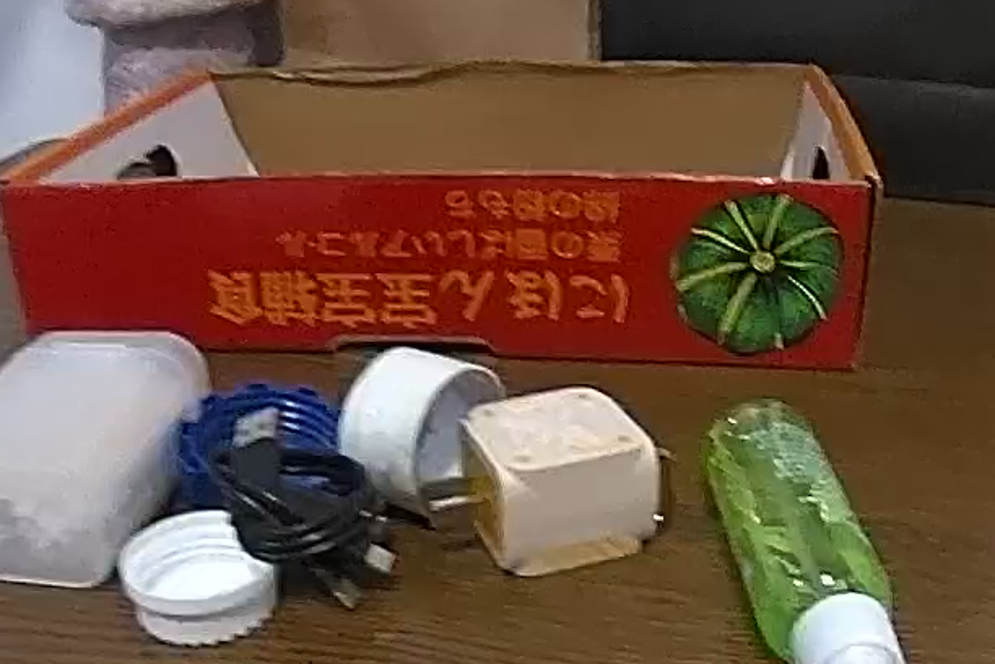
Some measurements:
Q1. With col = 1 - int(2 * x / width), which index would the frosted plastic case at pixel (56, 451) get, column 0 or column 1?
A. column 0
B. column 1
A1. B

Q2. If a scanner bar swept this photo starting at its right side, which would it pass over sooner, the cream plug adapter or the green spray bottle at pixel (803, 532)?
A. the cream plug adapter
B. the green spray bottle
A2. B

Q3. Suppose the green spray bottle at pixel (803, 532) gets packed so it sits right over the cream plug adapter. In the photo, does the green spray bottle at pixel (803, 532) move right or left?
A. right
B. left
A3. B

